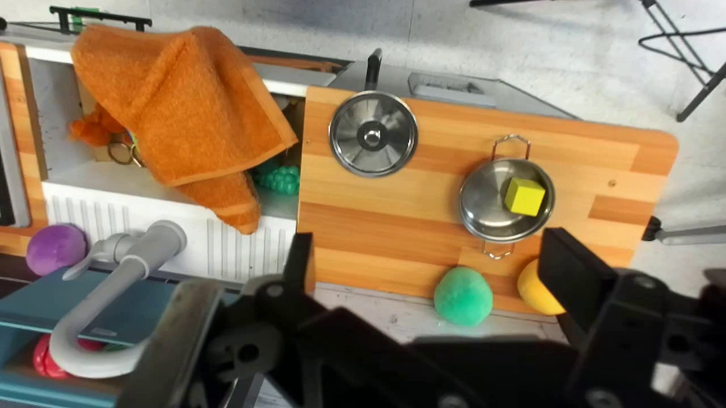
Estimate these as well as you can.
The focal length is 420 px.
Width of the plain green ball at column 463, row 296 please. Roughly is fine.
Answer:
Roughly 8 centimetres
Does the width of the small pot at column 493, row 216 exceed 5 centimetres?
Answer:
Yep
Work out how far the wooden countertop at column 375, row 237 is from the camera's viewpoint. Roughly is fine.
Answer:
Roughly 56 centimetres
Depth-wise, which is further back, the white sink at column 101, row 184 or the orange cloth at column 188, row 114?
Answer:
The white sink
